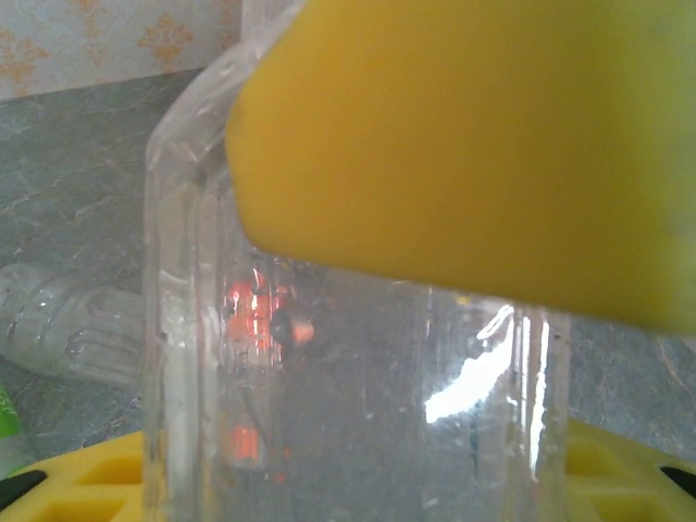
farther object (pixel 95,35 | pixel 21,455): pixel 95,35
deeper object, pixel 163,45 vs pixel 104,151: pixel 163,45
farther item, pixel 113,32 vs pixel 86,346: pixel 113,32
pixel 104,151 / pixel 113,32 distance (m): 0.124
depth of pixel 129,332 (m): 0.247
